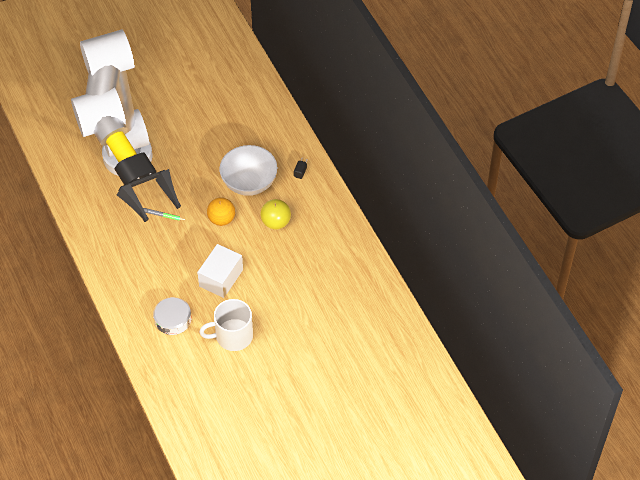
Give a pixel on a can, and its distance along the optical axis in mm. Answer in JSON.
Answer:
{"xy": [172, 316], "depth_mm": 3440}

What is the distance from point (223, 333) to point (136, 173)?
407 mm

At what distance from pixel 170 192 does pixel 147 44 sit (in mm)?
666

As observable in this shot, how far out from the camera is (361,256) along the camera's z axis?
11.718ft

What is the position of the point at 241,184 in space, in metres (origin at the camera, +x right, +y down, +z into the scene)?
(-0.191, -0.135, 3.685)

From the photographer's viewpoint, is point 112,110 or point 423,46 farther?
point 423,46

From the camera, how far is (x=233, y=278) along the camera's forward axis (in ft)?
11.522

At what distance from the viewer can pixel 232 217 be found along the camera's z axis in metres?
3.594

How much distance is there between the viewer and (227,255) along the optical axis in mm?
3498

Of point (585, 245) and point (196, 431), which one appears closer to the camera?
point (196, 431)

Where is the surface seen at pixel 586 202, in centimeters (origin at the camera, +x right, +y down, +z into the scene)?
(73.6, -10.4, 418.7)

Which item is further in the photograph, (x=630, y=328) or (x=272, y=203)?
(x=630, y=328)

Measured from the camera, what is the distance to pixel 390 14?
5194 mm

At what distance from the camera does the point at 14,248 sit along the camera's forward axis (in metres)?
4.660

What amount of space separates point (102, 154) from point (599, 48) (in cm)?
208.1

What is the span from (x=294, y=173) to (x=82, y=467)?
1148mm

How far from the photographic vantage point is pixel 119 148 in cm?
340.6

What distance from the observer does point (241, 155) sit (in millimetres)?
3701

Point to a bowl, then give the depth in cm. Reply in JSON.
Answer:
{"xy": [248, 170], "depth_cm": 370.8}
